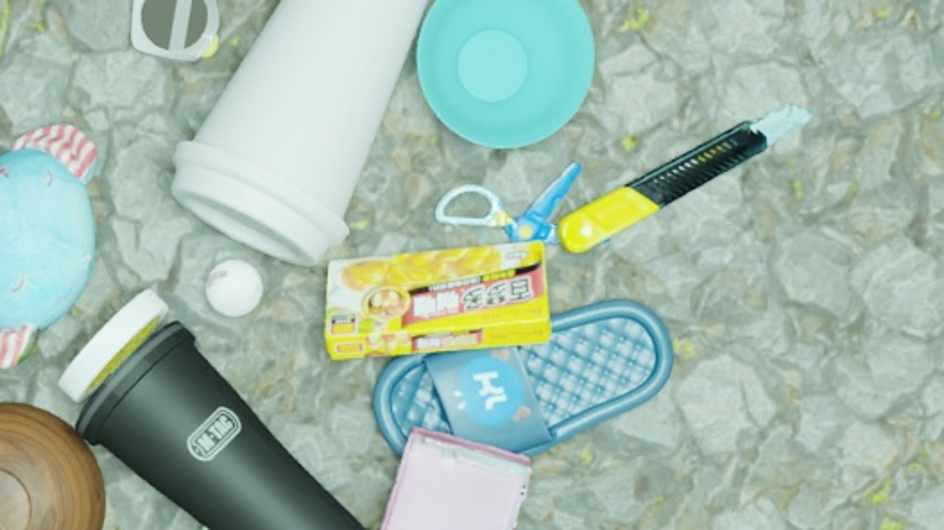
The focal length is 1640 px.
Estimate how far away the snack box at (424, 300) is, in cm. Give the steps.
Opposite edges: (325, 310), (548, 291)
Real size across the view ~ 15.5 cm
Apparent size = sqrt((548 - 325)**2 + (310 - 291)**2) = 224 px
Distance from the camera = focal length * real size / apparent size = 1640 * 15.5 / 224 = 113.5 cm
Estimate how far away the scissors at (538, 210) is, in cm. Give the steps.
Opposite edges: (434, 210), (574, 183)
Real size across the view ~ 10.2 cm
Apparent size = sqrt((574 - 434)**2 + (210 - 183)**2) = 143 px
Distance from the camera = focal length * real size / apparent size = 1640 * 10.2 / 143 = 117.0 cm
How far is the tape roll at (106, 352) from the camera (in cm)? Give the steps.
Opposite edges: (159, 295), (64, 393)
Real size across the view ~ 9.6 cm
Apparent size = sqrt((159 - 64)**2 + (393 - 295)**2) = 136 px
Distance from the camera = focal length * real size / apparent size = 1640 * 9.6 / 136 = 115.8 cm
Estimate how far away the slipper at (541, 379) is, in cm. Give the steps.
Opposite edges: (379, 430), (673, 347)
Real size across the view ~ 21.4 cm
Apparent size = sqrt((673 - 379)**2 + (430 - 347)**2) = 305 px
Distance from the camera = focal length * real size / apparent size = 1640 * 21.4 / 305 = 115.1 cm
